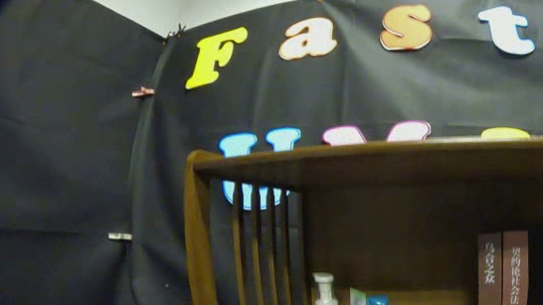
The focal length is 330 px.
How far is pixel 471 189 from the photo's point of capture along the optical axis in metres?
0.530

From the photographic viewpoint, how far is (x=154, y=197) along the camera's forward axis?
4.341 feet

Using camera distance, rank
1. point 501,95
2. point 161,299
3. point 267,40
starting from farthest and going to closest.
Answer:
point 267,40 → point 161,299 → point 501,95

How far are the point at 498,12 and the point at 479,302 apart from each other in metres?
1.269

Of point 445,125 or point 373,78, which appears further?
point 373,78

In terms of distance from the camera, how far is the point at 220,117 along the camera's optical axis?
4.305 ft

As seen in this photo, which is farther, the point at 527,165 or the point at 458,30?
the point at 458,30

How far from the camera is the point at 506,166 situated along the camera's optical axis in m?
0.336

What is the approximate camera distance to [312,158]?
34.5cm

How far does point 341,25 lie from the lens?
124.3 centimetres

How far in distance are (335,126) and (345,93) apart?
14.5 centimetres

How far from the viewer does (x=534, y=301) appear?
0.332m

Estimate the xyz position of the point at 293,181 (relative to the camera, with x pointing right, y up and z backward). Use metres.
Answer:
(0.036, -0.053, -0.523)

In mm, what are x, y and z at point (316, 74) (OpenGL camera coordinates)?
(148, 341, -1207)

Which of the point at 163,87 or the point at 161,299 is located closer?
the point at 161,299

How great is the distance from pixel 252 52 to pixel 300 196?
93.3 cm

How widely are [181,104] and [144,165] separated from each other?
325mm

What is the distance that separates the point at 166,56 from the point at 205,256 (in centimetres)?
148.1

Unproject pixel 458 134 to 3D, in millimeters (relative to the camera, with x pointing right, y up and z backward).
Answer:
(574, 84, -903)

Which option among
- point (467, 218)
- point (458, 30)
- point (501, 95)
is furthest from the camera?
point (458, 30)

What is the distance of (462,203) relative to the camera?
1.743 feet

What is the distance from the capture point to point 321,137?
111.0 centimetres

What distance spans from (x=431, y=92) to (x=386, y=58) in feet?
0.774
